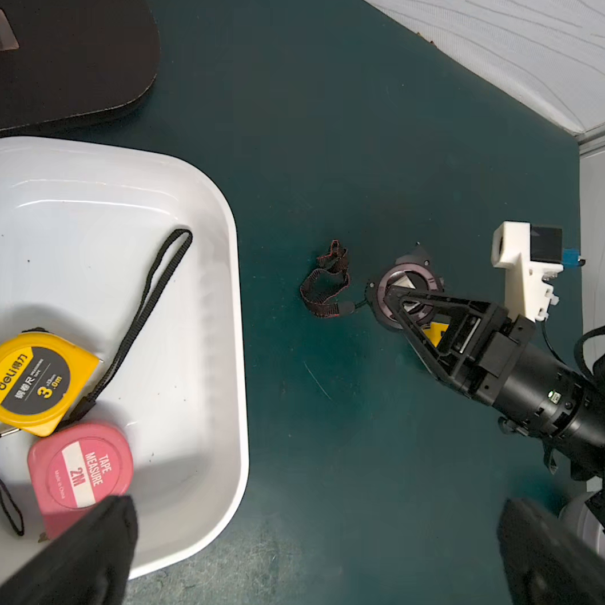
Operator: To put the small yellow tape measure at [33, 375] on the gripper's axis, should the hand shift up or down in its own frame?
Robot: down
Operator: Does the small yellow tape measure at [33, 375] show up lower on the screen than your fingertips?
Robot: no
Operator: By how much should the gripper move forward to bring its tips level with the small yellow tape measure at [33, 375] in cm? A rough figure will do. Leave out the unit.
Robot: 13
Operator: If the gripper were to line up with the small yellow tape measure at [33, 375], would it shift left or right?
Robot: left
